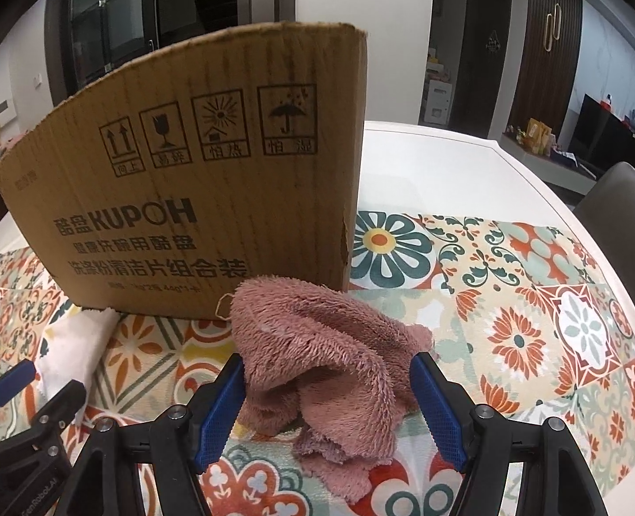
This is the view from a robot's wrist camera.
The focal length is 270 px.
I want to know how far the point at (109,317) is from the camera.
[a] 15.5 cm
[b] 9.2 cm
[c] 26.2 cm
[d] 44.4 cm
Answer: [a]
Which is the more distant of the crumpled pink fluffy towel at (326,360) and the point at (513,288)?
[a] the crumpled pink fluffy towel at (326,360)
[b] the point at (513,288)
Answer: [b]
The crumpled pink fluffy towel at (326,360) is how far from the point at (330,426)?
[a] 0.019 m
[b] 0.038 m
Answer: [b]
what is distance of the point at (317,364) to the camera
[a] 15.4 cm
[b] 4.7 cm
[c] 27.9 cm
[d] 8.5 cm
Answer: [d]
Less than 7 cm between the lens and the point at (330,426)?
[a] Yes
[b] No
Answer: [b]
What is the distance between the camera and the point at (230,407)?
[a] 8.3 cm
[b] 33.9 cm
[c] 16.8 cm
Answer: [a]
